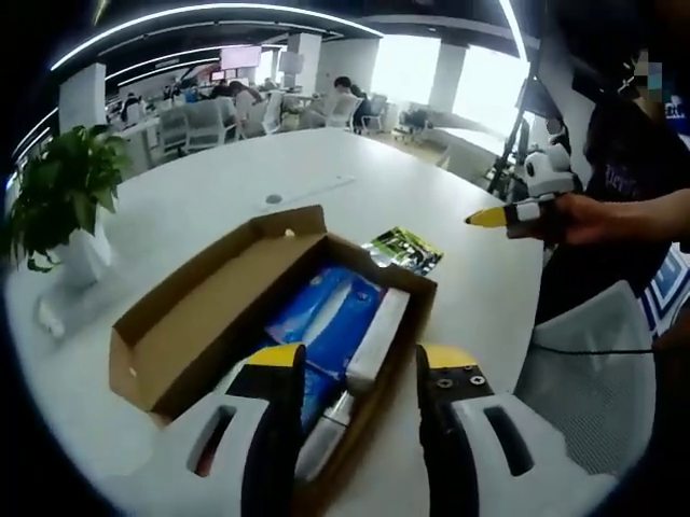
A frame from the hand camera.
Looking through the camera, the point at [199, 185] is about 0.52 meters away.
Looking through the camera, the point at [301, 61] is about 2.85 meters away.
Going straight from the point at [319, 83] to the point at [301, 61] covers 2.38 meters.
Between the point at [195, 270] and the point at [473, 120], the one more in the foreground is the point at [195, 270].
